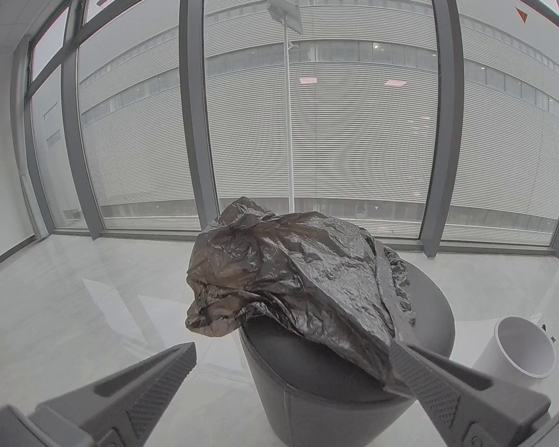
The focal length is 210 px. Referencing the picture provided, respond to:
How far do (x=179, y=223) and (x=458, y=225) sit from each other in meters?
2.073

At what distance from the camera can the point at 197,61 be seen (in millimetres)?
1020

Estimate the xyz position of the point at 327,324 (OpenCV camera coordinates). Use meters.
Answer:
(0.050, 0.105, 0.195)

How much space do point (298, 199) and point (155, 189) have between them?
3.619ft

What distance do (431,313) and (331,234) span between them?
181 mm

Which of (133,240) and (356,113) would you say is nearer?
(356,113)

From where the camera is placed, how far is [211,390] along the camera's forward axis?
0.488 metres

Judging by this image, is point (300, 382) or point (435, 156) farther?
point (435, 156)

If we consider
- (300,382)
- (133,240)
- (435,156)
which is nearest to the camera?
(300,382)

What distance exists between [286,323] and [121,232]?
6.522 ft

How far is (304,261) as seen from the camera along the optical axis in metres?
0.247

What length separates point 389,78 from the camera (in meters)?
0.927

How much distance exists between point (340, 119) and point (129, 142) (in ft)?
5.050

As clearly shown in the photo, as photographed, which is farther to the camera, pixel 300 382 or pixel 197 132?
pixel 197 132

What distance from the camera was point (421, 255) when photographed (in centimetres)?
112.9

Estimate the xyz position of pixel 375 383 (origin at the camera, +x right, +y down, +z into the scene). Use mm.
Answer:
(98, 164, 162)

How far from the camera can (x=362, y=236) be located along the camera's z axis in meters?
0.310

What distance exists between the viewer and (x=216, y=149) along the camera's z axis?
1.303 metres

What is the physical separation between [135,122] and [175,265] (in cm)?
111.5

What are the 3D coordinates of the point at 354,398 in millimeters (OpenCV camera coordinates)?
(73, 174, 156)

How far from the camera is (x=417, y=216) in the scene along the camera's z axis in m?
1.189

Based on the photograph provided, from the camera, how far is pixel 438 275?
3.073 feet

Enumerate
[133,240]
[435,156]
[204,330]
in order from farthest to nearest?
[133,240]
[435,156]
[204,330]
